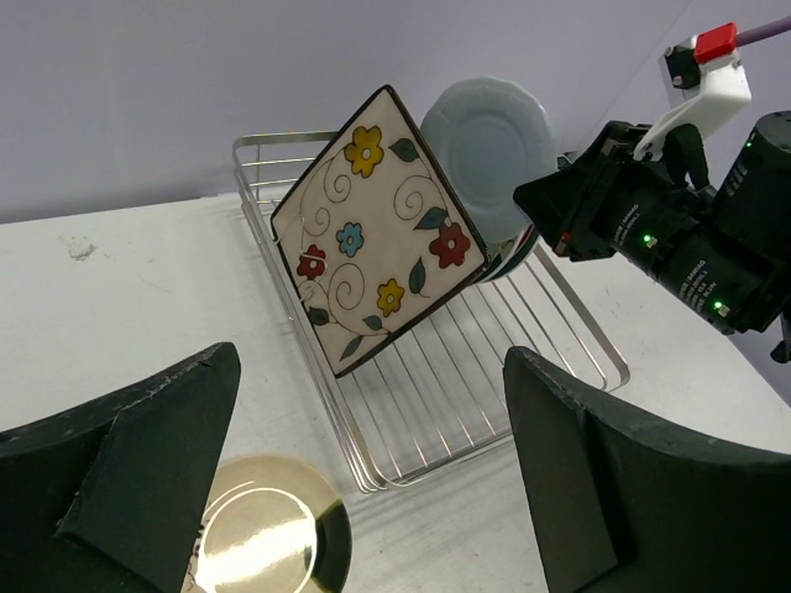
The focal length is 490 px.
**Question:** lateral offset of the white plate near (487,135) from the gripper fingers? Use centimeters.
**Answer:** 9.2 to the right

**Question:** From the fingertips, how far forward (along the gripper axis) is the white plate near (487,135)? Use centimeters. Leave out the unit.
**Answer:** 30.3

**Question:** Along the gripper's pointing direction, would the square floral plate near (377,240) lie beyond a 18cm advance?
**Answer:** yes

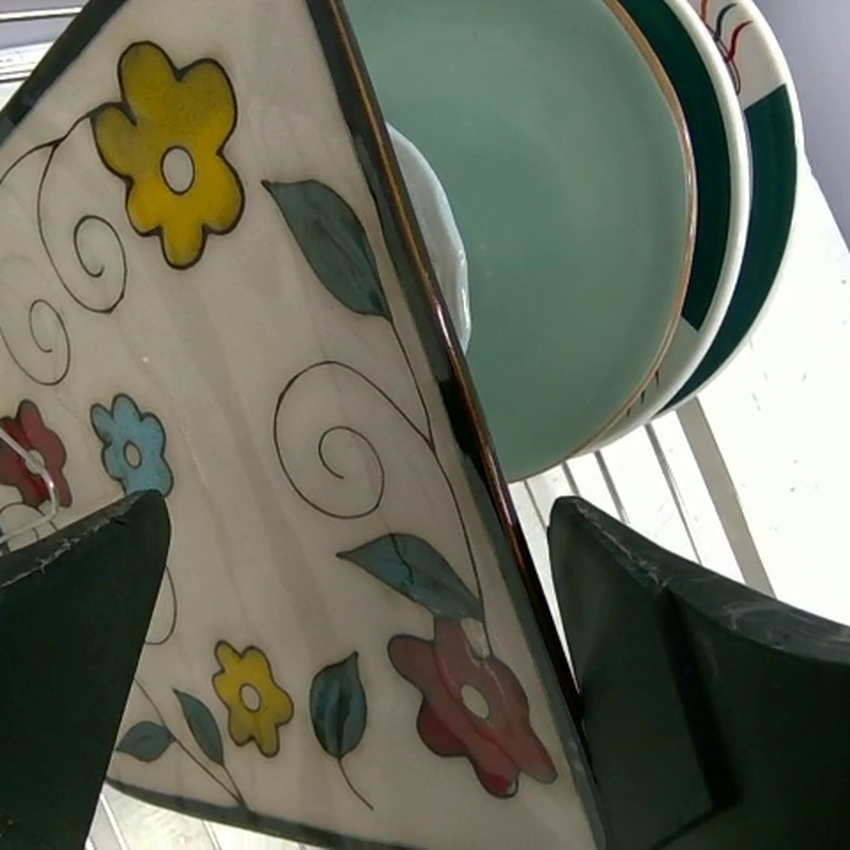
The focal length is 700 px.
**Question:** lateral offset of the green plate near (540,107) from the gripper fingers? Use centimeters.
**Answer:** 5.7 to the right

**Question:** From the fingertips, how far forward (along the gripper axis) is the green plate near (540,107)? Use centimeters. Leave out the unit.
**Answer:** 14.6

**Question:** Along the gripper's pointing direction, would the square floral plate near (174,239) lie beyond a 16cm advance?
**Answer:** no

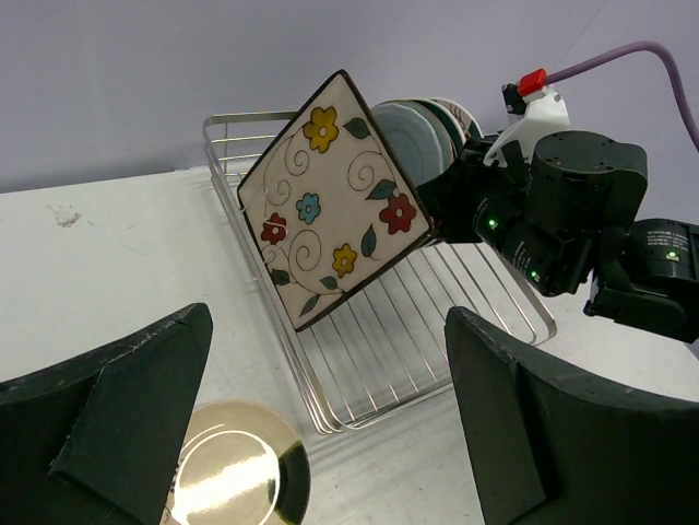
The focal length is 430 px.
**Question:** From the fingertips, how far forward (along the gripper axis) is the square floral plate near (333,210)? Use centimeters. Leave out the unit.
**Answer:** 25.2

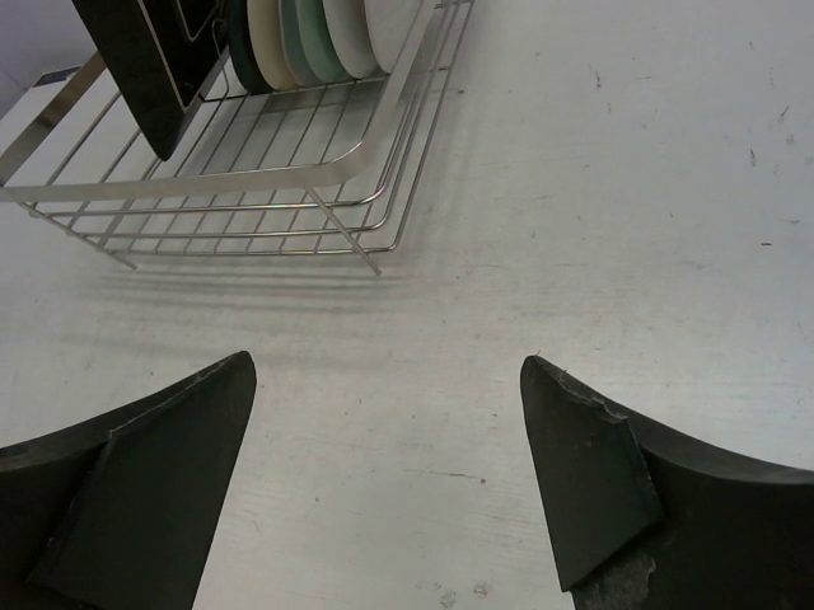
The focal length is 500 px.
**Question:** From the fingertips, how far forward (along the gripper axis) is the white plate near (349,51)? Use centimeters. Leave out the unit.
**Answer:** 31.5

